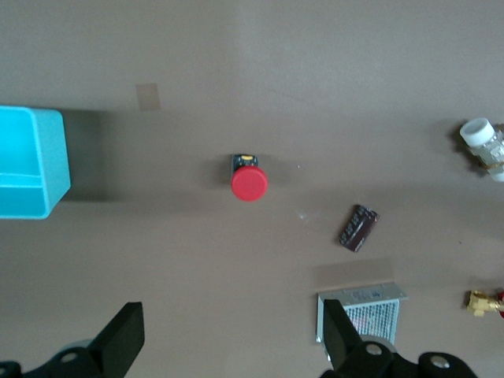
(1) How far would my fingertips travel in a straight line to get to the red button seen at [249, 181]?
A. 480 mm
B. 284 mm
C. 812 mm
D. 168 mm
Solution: D
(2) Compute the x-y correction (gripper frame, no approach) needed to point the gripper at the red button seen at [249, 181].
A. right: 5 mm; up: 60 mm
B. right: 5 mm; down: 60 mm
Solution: A
